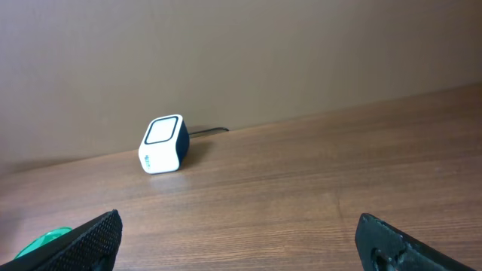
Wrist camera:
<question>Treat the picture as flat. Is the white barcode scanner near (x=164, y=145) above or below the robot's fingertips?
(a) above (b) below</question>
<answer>a</answer>
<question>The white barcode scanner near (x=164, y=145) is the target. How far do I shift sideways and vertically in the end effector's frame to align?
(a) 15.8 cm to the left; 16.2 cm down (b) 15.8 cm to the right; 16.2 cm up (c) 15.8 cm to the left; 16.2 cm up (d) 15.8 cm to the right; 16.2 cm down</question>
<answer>a</answer>
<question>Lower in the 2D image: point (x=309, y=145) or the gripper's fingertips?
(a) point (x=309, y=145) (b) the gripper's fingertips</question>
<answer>b</answer>
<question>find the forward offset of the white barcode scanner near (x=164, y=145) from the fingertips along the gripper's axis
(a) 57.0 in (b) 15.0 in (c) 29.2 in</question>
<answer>b</answer>
